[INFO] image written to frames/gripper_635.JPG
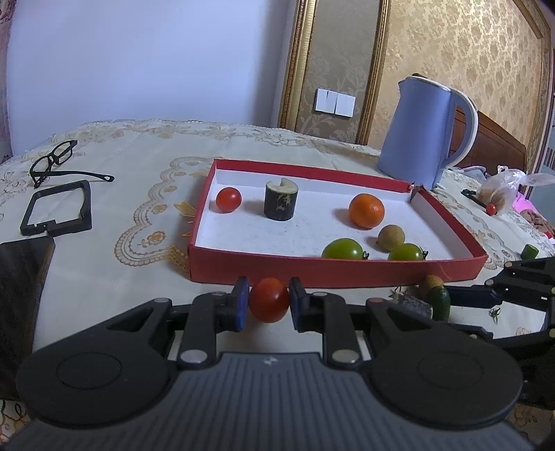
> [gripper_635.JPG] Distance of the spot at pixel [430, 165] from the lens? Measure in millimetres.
about 455 millimetres
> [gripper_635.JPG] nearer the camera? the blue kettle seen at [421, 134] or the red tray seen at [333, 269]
the red tray
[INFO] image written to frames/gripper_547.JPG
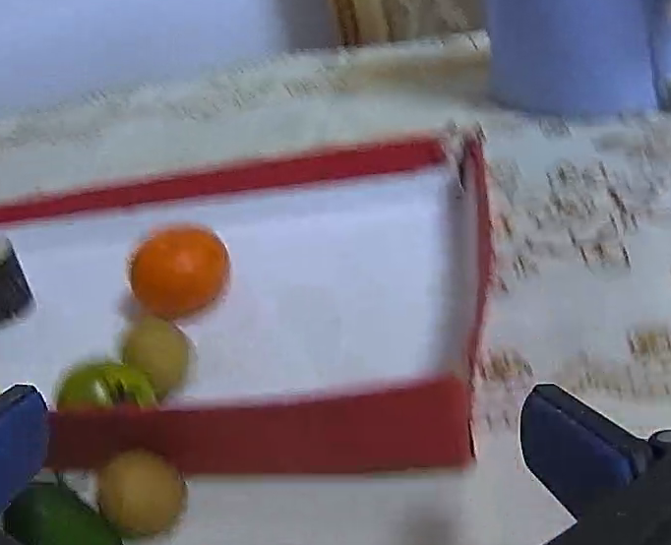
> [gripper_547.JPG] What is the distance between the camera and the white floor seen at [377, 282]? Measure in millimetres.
about 309 millimetres
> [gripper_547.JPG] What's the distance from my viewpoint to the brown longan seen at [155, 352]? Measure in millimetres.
about 256 millimetres
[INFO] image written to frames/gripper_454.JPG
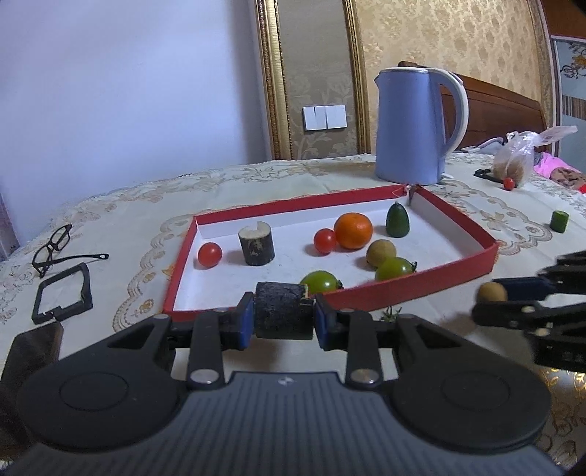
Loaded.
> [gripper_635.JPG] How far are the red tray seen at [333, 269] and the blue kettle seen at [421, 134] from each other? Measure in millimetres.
about 418 millimetres
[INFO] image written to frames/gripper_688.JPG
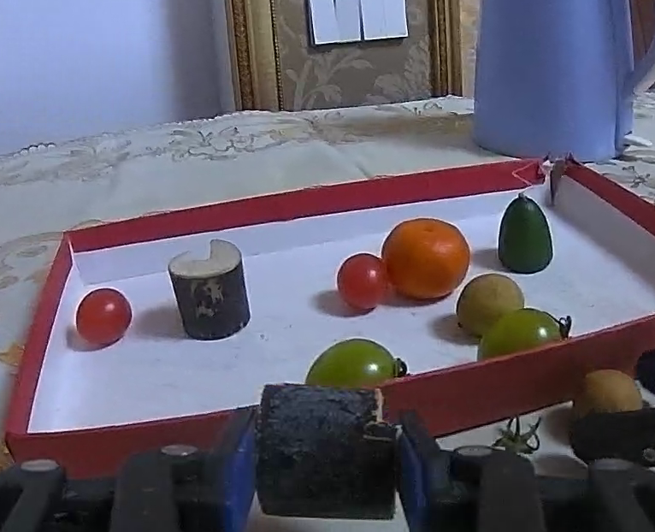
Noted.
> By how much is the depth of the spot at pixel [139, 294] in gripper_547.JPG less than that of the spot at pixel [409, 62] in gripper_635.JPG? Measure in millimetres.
617 millimetres
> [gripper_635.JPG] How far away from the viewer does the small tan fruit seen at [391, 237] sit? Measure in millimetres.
about 247 millimetres
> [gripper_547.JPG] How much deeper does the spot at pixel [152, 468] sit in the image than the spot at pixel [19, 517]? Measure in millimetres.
about 30 millimetres
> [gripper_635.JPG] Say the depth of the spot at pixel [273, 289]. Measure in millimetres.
about 135 millimetres
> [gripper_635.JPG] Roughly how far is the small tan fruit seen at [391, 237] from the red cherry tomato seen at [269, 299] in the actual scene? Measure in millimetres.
about 173 millimetres
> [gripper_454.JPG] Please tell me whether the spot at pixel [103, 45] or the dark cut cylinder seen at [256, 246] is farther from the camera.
the spot at pixel [103, 45]
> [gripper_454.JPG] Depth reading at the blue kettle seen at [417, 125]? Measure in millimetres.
about 436 millimetres
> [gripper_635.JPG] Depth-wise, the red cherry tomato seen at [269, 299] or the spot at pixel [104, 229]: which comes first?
the red cherry tomato seen at [269, 299]
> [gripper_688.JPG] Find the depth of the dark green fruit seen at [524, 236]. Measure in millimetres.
about 329 millimetres
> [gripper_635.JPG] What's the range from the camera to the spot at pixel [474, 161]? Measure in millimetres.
about 1211 millimetres
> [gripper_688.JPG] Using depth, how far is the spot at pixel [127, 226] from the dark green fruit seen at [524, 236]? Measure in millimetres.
about 220 millimetres
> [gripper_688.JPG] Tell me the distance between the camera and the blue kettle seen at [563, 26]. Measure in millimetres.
about 477 millimetres
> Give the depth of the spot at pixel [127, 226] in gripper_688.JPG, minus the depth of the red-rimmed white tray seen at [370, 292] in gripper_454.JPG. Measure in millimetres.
160 millimetres
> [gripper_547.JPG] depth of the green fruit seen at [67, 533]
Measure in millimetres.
about 178 millimetres
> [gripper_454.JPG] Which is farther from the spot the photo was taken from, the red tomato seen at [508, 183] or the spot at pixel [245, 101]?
the spot at pixel [245, 101]
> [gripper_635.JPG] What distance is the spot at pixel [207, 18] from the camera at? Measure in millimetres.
about 719 millimetres
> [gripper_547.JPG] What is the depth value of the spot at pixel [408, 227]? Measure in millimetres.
about 345 millimetres
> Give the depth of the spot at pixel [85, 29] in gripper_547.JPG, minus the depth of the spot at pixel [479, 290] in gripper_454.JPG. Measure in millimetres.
870 millimetres
